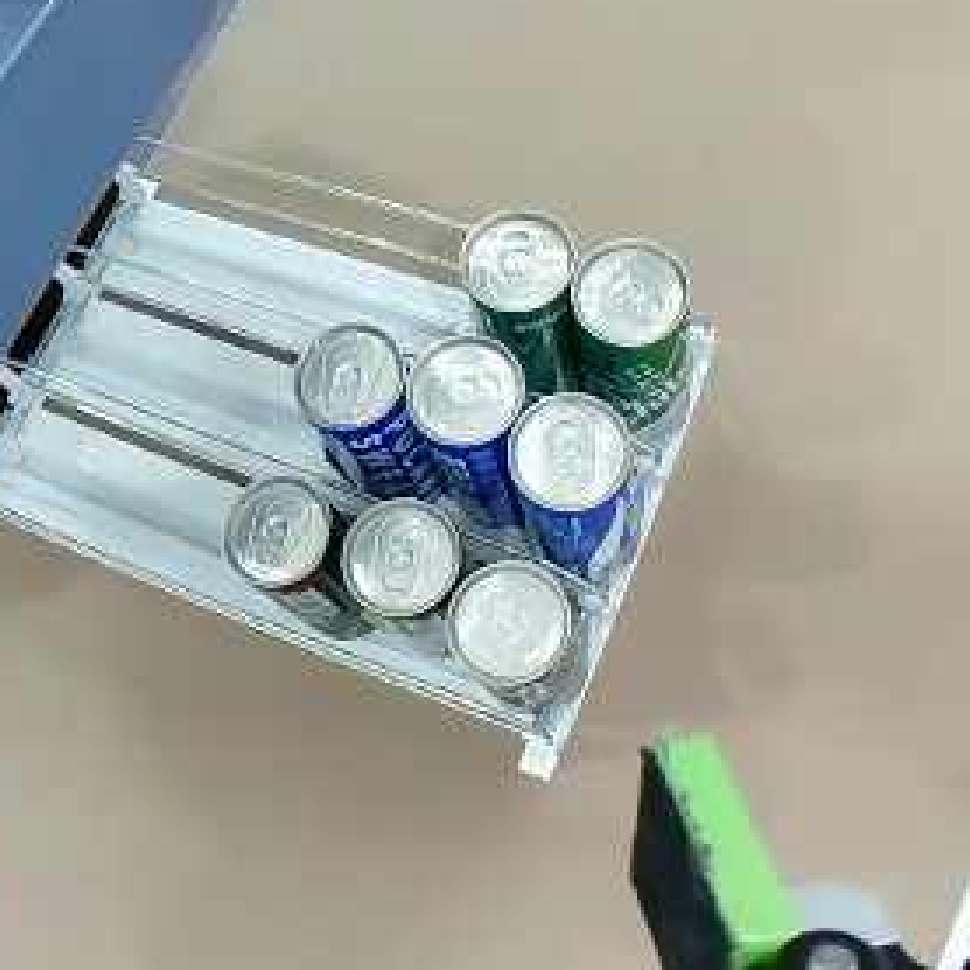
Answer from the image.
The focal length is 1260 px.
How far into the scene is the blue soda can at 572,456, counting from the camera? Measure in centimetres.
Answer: Roughly 51.2 cm from the viewpoint.
